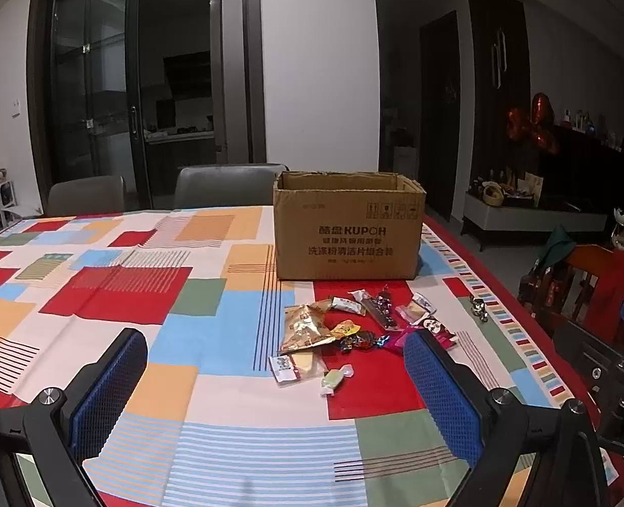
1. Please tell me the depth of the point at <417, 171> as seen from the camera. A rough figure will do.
360 centimetres
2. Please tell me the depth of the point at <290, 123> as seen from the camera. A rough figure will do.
147 centimetres
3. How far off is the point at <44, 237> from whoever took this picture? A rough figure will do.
66 centimetres
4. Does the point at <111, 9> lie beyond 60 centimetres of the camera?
yes
